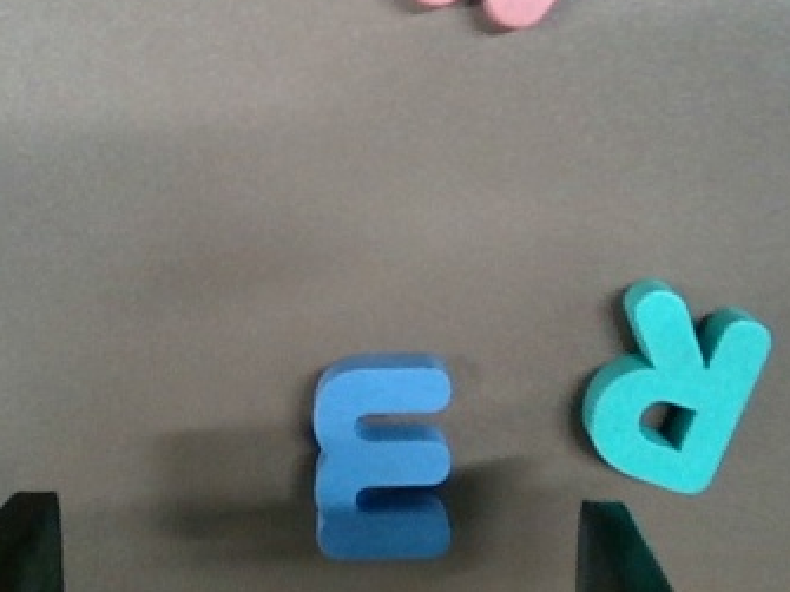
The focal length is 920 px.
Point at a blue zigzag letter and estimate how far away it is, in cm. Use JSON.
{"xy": [378, 472], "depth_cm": 16.2}
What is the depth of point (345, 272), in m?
0.16
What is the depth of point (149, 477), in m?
0.17
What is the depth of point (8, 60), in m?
0.16
